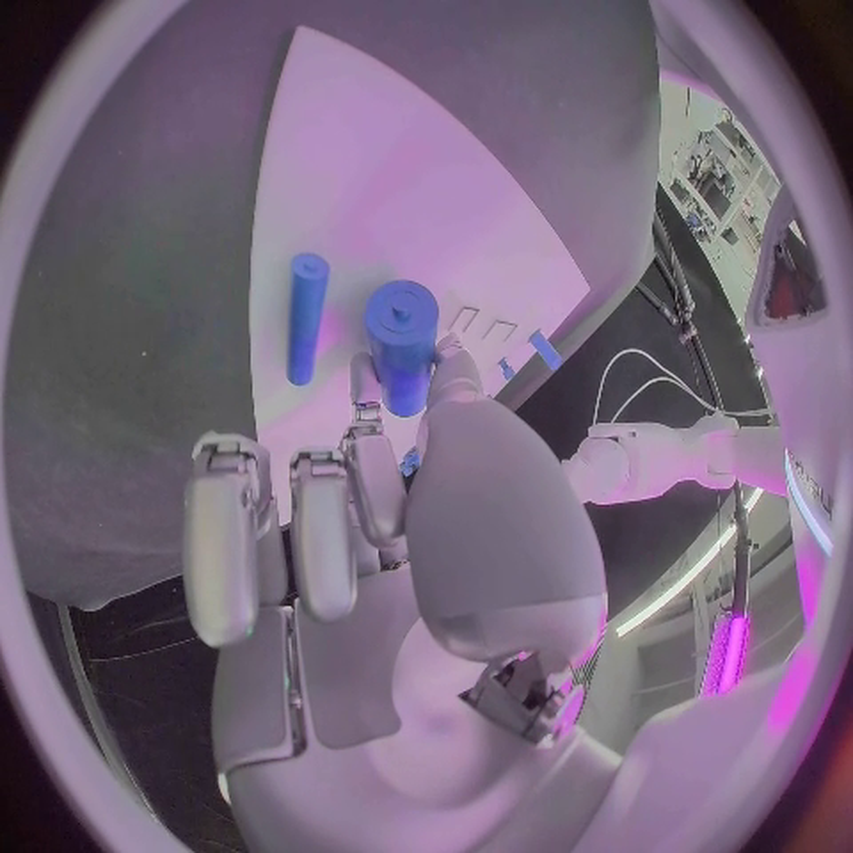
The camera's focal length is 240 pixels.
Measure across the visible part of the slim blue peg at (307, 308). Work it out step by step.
Actual size ≈ 4.8 cm
Opposite edges: (304, 385), (310, 255)
Size in pixels = √((310 − 304)² + (385 − 255)²) = 130 px
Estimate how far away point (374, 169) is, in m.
0.06
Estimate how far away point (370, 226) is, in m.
0.08
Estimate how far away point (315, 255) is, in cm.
7.6
